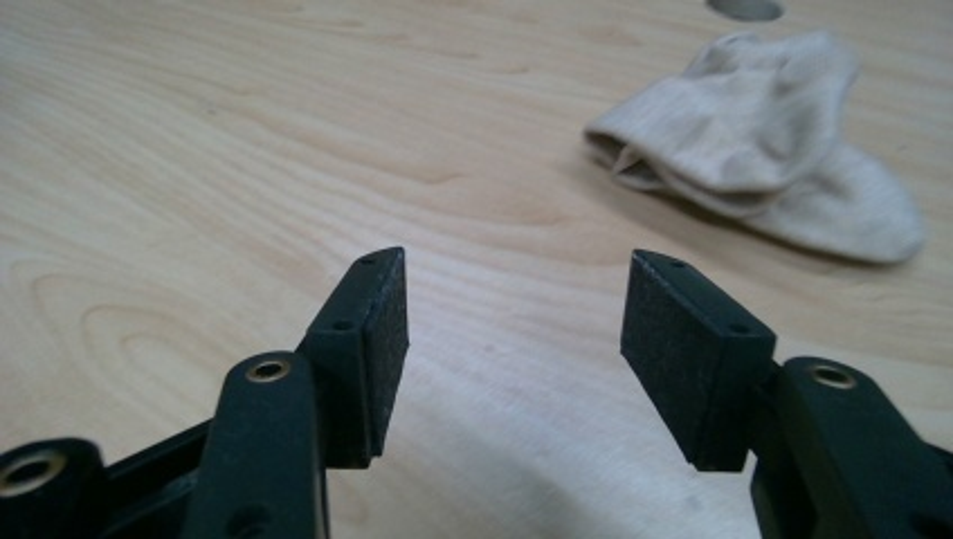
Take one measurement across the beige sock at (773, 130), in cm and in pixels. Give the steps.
Real size ≈ 7.6 cm
Edges: (742, 220), (806, 35)
Size in pixels = sqrt((806 - 742)^2 + (220 - 35)^2) = 196 px
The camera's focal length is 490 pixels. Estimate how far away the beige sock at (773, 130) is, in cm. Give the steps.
Distance from the camera = focal length * real size / size in pixels = 490 * 7.6 / 196 = 19.0 cm
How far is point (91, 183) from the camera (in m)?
0.213
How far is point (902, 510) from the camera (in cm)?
4.7
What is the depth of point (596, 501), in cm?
13.0
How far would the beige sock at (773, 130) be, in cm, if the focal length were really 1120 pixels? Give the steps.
Distance from the camera = focal length * real size / size in pixels = 1120 * 7.6 / 196 = 43.4 cm
